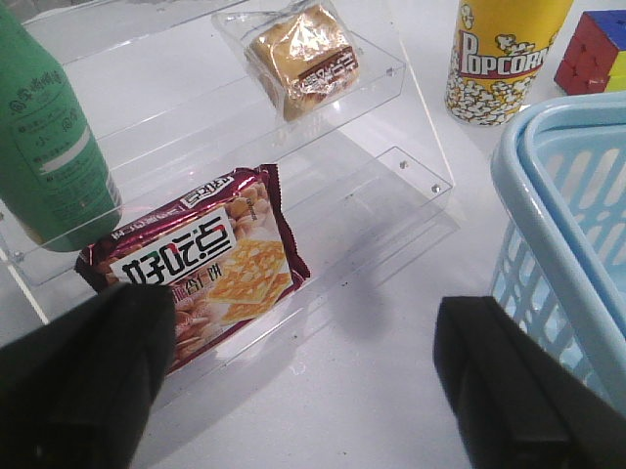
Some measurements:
distance the spot at 252,412 and the spot at 386,134
Report lengths in centimetres. No need to be exact. Leave out the unit.
35
Am I right that the spot at 512,299 is closer to the camera than the spot at 568,37, or not?
yes
Measured from the camera, is the spot at 252,412 farther than the spot at 534,158?
yes
Can you tell me whether the spot at 25,394 or the spot at 256,184 is closer to the camera?
spot at 25,394
The spot at 386,134 is how far from the camera? Report lengths in centimetres. No need to be exact. Leave out the unit.
57
Give me the direct distance from the spot at 512,299 to the spot at 568,37. Report lengths in centimetres. No need to be exact. Leave out the unit.
53
